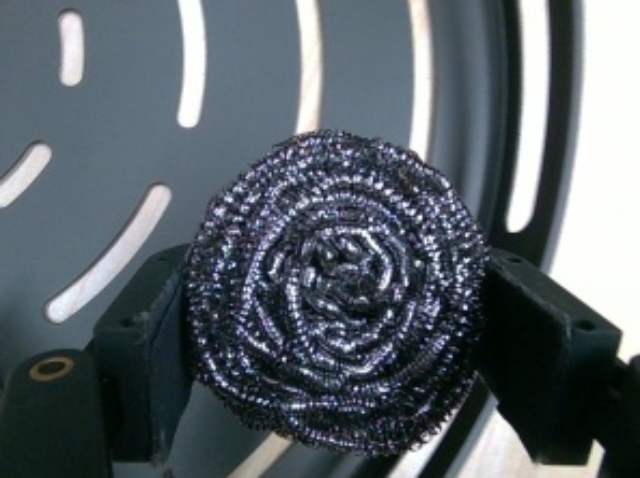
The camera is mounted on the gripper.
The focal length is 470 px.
(1) the round steel scrubber @ (337, 257), width
(in inches)
Solution: 2.1
(2) How far from the camera would you say the round steel scrubber @ (337, 257) is in inches?
Solution: 3.1
